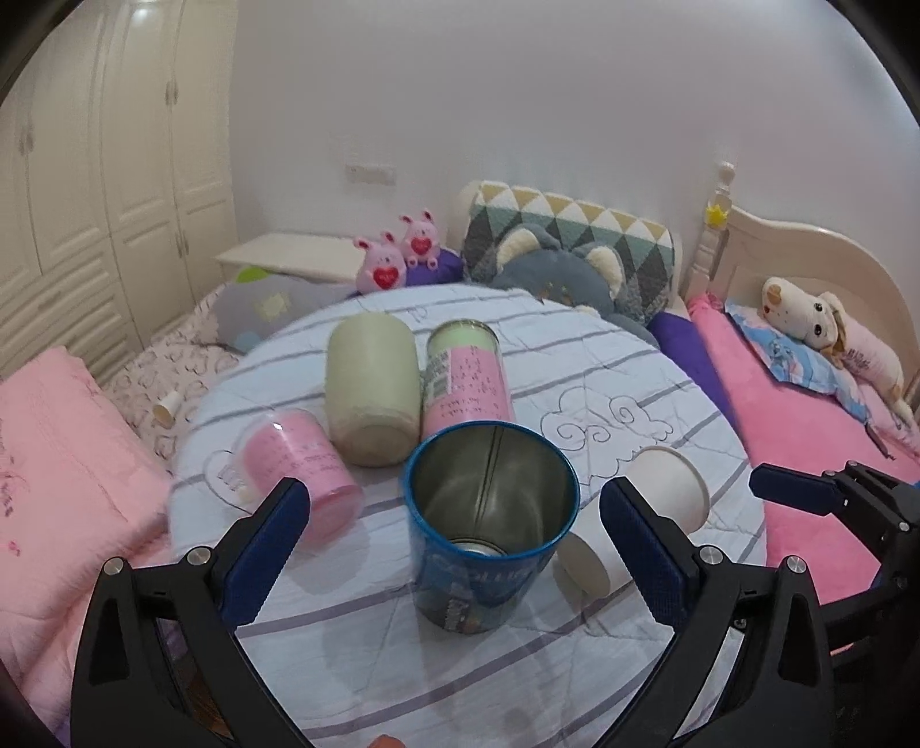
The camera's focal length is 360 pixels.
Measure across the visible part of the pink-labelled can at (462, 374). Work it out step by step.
True span ≈ 6.0 cm
Edges: (424, 382), (503, 367)
Span in the image = sqrt((503 - 424)^2 + (382 - 367)^2) = 80 px
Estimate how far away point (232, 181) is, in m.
1.469
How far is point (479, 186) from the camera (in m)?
1.055
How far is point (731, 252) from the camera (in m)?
0.881
